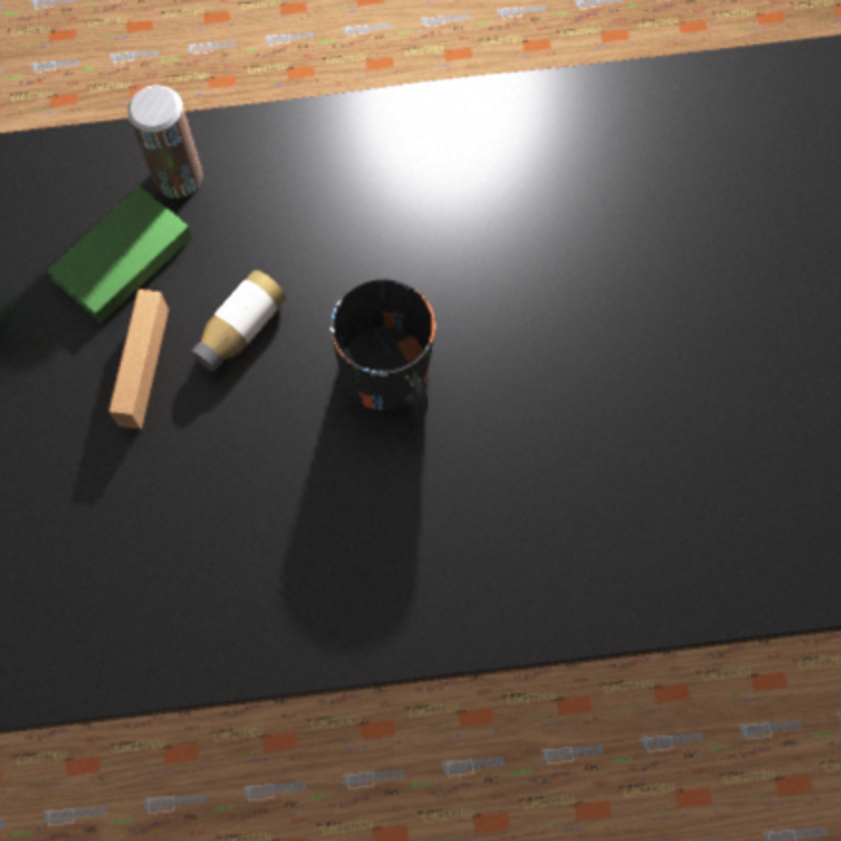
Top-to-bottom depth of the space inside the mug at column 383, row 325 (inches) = 4
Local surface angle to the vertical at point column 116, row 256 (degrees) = 90
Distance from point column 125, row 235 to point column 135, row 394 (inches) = 7
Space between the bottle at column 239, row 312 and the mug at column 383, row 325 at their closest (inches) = 3
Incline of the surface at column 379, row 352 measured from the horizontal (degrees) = 0
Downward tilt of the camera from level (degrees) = 71
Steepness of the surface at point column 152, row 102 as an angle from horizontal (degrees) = 0
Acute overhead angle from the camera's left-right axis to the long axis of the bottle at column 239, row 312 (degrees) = 53
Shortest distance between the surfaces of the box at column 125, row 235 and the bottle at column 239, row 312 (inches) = 3
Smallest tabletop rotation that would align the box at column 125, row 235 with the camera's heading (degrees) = 38
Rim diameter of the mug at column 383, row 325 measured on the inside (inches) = 4
